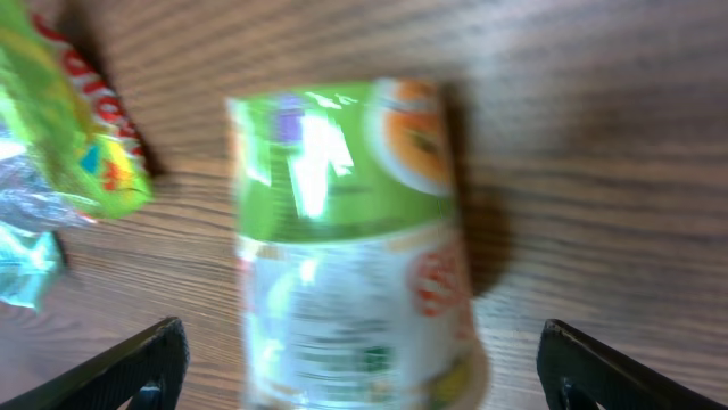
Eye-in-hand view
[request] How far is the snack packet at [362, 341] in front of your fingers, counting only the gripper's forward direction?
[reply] 8 millimeters.
